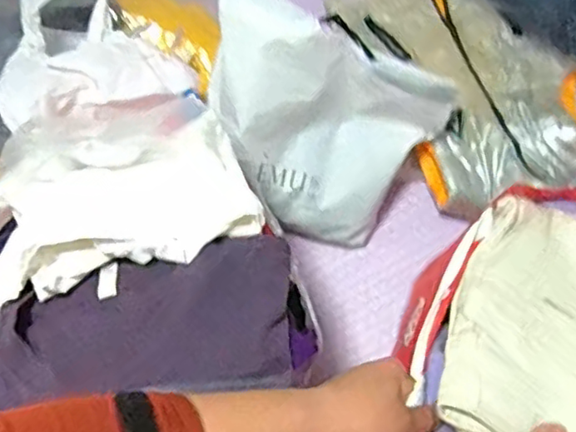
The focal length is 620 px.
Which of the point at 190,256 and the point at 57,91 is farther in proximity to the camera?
the point at 57,91

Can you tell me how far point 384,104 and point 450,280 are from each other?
1.111 ft

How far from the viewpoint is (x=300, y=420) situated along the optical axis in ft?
1.329

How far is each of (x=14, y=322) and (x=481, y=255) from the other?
0.397 meters

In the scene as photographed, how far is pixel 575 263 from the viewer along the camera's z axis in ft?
1.654

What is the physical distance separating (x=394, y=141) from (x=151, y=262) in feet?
1.275

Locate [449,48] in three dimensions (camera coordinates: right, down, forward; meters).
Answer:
(0.238, -0.248, 0.910)

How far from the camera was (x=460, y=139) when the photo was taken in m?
0.861

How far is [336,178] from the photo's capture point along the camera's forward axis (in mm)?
801

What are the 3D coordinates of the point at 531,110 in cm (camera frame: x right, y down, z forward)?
(34.3, -14.9, 86.8)

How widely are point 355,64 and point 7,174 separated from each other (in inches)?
16.42

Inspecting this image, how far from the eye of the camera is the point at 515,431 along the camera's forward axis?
41.6 centimetres

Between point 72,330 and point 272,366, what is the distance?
0.169 m

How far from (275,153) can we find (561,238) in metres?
0.374

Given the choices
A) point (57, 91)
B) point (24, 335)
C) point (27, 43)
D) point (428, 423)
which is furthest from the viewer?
point (27, 43)

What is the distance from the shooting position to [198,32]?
1.050 meters

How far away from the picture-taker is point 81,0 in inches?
32.88

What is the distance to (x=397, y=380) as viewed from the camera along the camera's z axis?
463 millimetres

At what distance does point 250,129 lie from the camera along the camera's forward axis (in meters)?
0.756

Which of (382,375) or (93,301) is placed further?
(93,301)

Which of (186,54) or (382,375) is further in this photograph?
(186,54)

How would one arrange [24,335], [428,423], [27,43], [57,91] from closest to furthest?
1. [428,423]
2. [24,335]
3. [57,91]
4. [27,43]

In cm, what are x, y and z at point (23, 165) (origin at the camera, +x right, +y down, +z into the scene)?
(-24.4, -4.7, 56.8)
